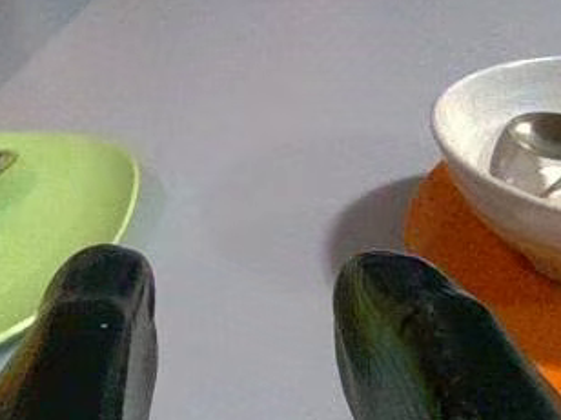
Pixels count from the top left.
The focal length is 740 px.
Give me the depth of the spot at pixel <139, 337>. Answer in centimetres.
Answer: 7.9cm
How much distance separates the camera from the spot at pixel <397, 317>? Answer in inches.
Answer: 3.2in
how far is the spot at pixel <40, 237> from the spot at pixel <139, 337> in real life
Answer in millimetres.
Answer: 287mm
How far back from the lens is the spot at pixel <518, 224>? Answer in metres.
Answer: 0.290m
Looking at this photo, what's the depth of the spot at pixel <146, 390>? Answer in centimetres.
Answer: 8.3cm
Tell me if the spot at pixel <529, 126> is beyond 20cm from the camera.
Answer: yes
